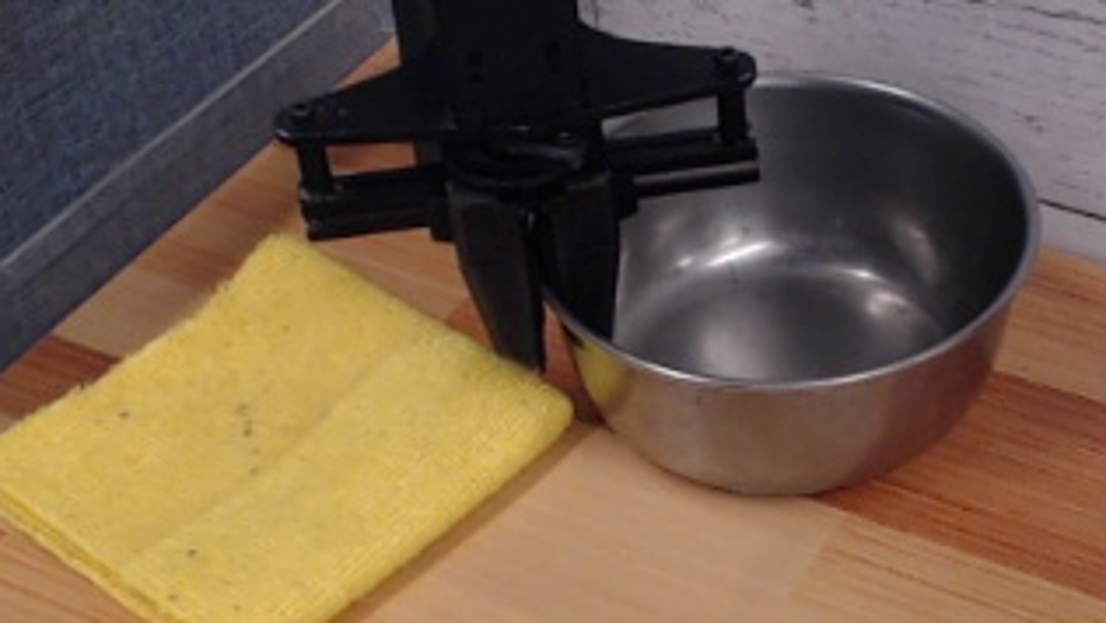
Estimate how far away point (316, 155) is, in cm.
45.6
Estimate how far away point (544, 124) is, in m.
0.45
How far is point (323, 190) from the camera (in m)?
0.46
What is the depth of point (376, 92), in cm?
45.6
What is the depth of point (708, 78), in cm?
46.0
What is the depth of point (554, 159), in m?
0.47
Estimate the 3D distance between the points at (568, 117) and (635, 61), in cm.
2.4
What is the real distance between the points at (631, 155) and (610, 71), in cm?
1.9
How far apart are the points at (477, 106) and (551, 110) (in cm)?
1.5
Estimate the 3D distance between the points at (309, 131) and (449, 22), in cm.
4.1
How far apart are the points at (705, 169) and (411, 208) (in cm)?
6.5
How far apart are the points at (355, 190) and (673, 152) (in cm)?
7.0
